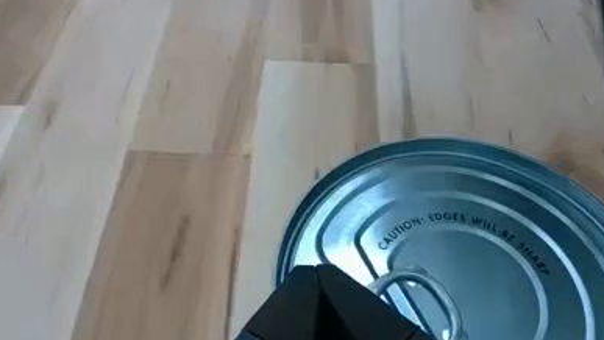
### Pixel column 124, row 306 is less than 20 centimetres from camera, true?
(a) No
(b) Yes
b

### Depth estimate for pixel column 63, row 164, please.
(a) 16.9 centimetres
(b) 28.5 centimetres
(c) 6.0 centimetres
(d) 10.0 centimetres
a

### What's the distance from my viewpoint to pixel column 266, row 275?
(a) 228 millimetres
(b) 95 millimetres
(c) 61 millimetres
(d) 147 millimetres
d

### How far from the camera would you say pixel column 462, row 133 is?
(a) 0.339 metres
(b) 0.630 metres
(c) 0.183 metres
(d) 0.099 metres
c

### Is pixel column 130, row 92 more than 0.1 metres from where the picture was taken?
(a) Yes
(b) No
a

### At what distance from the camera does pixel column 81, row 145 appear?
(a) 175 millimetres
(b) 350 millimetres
a

